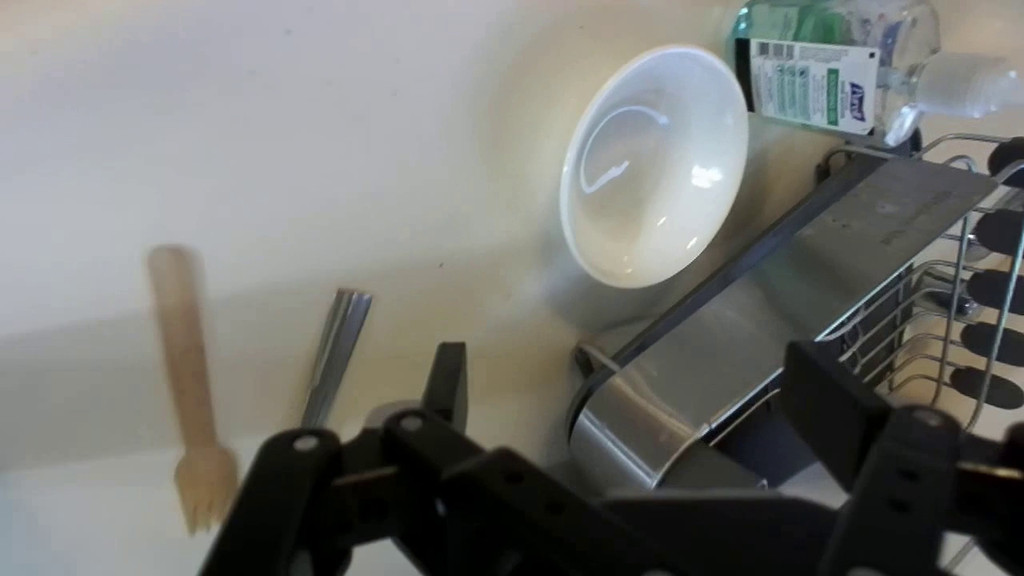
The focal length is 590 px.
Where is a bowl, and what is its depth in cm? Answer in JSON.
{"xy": [656, 157], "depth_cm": 36.7}
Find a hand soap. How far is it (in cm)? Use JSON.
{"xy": [841, 65], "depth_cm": 30.4}
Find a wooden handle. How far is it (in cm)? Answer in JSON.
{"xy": [172, 277], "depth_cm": 25.2}
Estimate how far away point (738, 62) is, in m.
0.359
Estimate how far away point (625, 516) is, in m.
0.089
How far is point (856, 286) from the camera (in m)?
0.333
